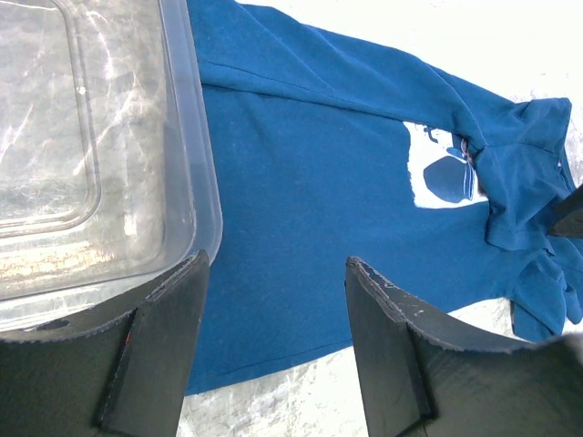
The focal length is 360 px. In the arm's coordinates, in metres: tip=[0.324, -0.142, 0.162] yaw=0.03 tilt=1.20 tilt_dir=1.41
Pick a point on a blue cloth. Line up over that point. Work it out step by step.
Blue cloth: pixel (352, 149)
Going straight down, the gripper lands at: (200, 287)
Error right in the image ≈ 0.143 m
Error up in the image ≈ 0.147 m
Image right, in the arm's axes = (cos(yaw), sin(yaw)) = (cos(0.03), sin(0.03)) = (1.000, 0.030)
Image up, in the arm's axes = (-sin(yaw), cos(yaw)) = (-0.030, 1.000)
Move = error right * image right + error up * image up = 0.143 * (1.000, 0.030) + 0.147 * (-0.030, 1.000) = (0.139, 0.151) m
New position = tip + move = (0.324, -0.142) + (0.139, 0.151) = (0.463, 0.009) m
Distance to move = sqrt(0.139^2 + 0.151^2) = 0.205 m
Lined up before the move (within 0.02 m)? 0.205 >= 0.02, so no
